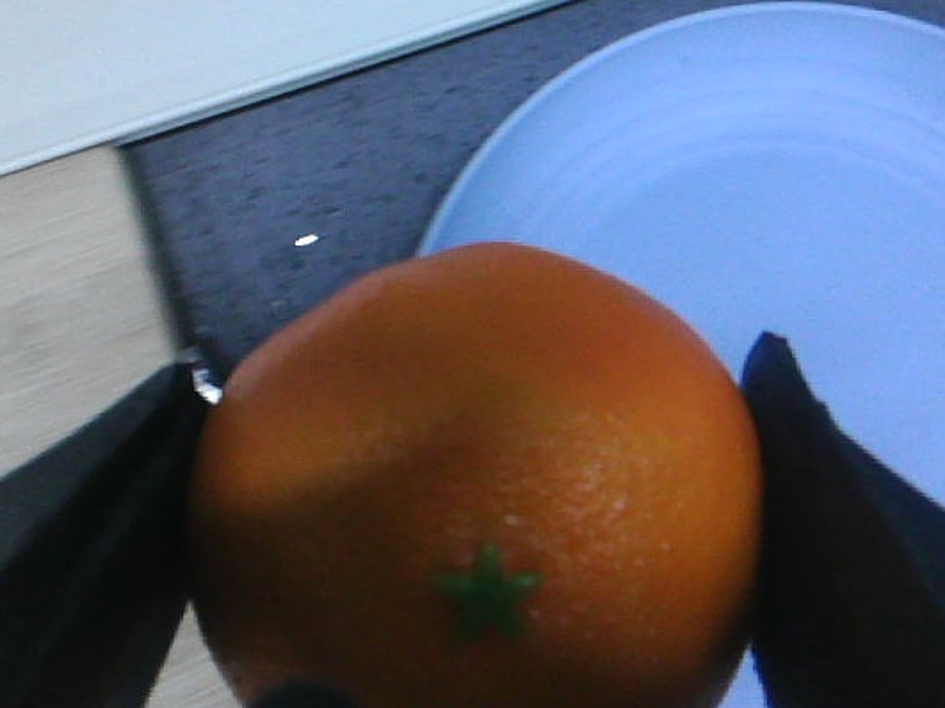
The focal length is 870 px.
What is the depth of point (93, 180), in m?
0.226
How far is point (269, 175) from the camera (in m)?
0.249
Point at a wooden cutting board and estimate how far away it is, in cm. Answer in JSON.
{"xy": [43, 306], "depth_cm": 21.5}
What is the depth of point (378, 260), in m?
0.244
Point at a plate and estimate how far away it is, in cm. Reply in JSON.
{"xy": [831, 177], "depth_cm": 25.7}
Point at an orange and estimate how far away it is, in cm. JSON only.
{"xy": [479, 479], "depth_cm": 8.5}
